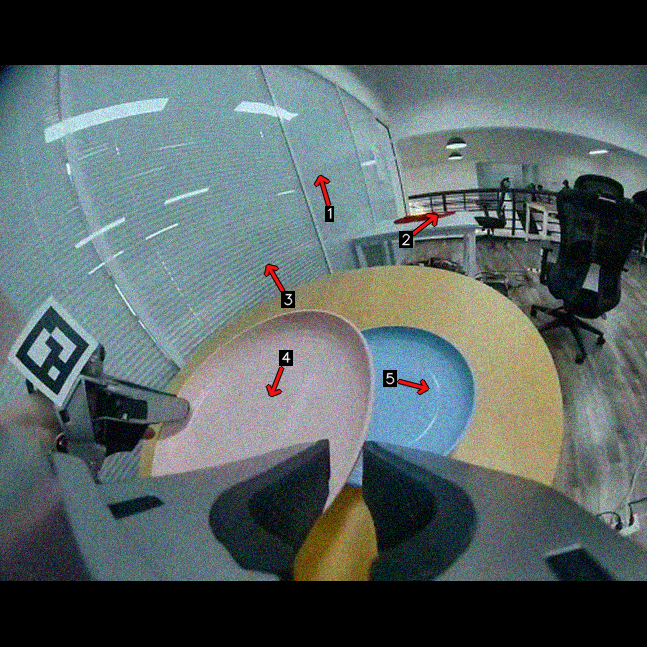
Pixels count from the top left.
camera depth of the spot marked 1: 131.7 cm.
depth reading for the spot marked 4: 18.6 cm.
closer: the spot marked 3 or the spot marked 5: The spot marked 5.
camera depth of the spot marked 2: 159.8 cm.
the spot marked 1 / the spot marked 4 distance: 162.5 cm.
